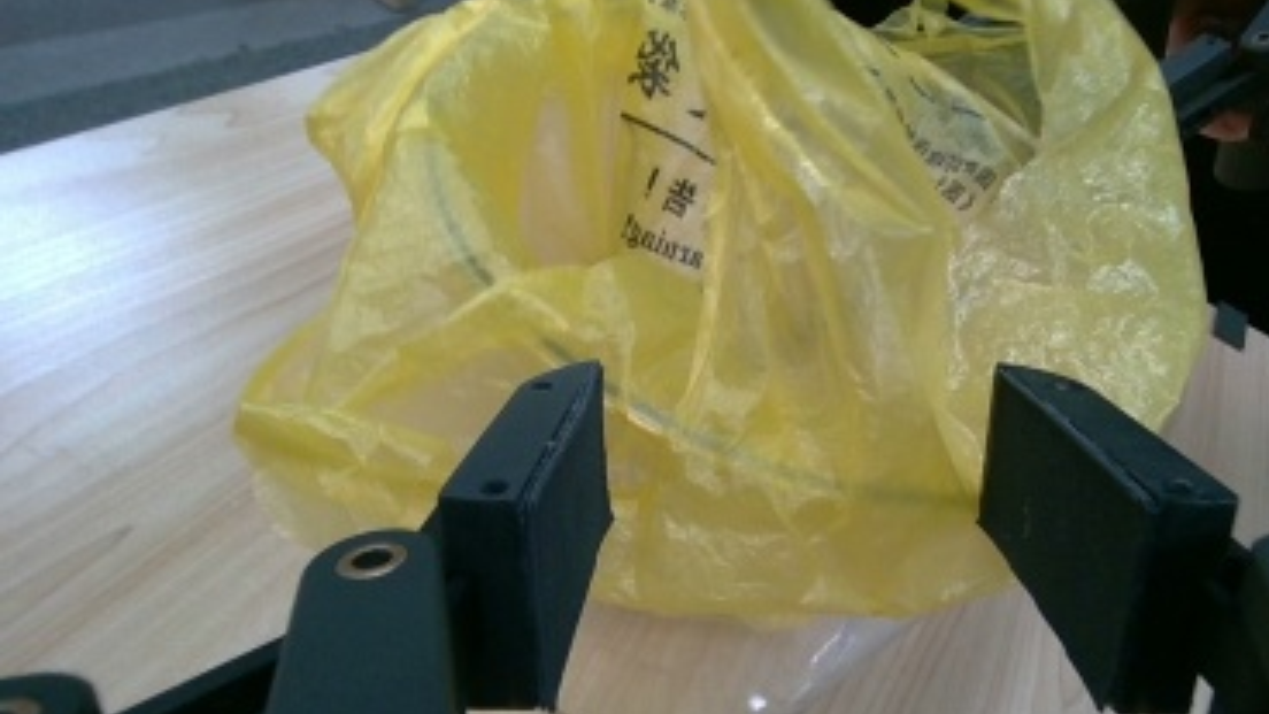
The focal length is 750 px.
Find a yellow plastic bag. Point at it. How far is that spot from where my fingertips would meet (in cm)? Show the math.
Where the fingertips would meet: at (794, 426), depth ≈ 11.4 cm
Yellow plastic bag: at (794, 212), depth ≈ 14.2 cm
Ahead = object depth - fingertip depth = 14.2 - 11.4 = 2.8 cm
Right of the fingertips ≈ 0.2 cm
Down from the fingertips ≈ -3.9 cm
Total distance = √(ahead² + right² + down²) = √(2.8² + 0.2² + (-3.9)²) = 4.8 cm
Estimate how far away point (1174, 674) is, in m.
0.075
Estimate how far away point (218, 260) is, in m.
0.304
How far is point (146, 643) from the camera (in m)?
0.208
